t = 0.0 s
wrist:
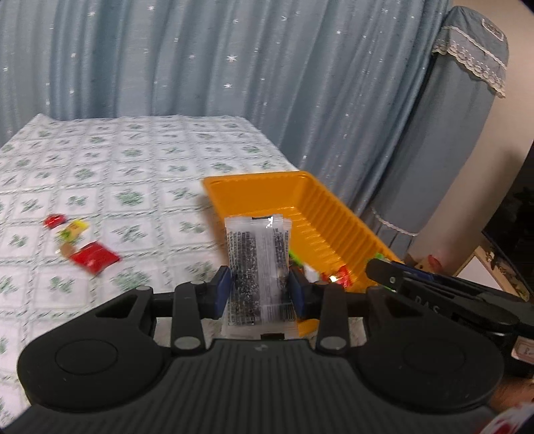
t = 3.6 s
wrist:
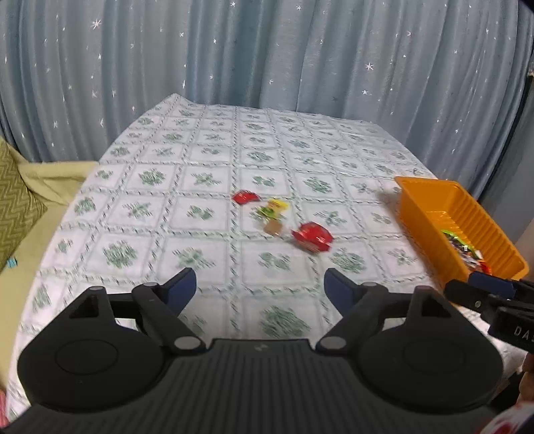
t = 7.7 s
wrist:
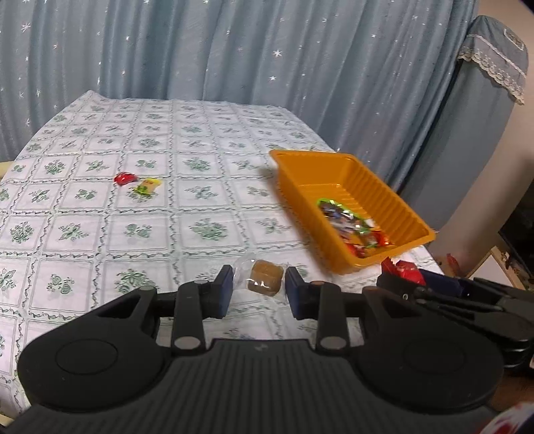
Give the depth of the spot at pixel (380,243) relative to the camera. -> I'd say 38.2 centimetres.
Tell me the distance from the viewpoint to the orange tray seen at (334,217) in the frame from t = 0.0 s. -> I'd estimate 40.7 centimetres.
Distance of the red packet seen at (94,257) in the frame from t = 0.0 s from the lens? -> 24.9 centimetres, roughly.
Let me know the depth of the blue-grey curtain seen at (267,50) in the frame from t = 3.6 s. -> 68.0 centimetres, roughly.
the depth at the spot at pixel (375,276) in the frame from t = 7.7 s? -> Depth: 34.0 centimetres.
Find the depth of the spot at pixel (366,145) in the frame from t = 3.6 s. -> 63.9 centimetres.
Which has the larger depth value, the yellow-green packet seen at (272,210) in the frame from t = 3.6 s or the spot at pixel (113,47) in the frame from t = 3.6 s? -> My answer is the spot at pixel (113,47) in the frame from t = 3.6 s.
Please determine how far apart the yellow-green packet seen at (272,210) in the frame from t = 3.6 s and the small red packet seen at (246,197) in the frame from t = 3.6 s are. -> 4.6 centimetres or so.
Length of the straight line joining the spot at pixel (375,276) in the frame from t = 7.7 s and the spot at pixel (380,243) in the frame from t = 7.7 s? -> Approximately 6.8 centimetres.
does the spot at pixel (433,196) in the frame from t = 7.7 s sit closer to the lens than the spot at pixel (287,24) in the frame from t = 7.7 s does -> no
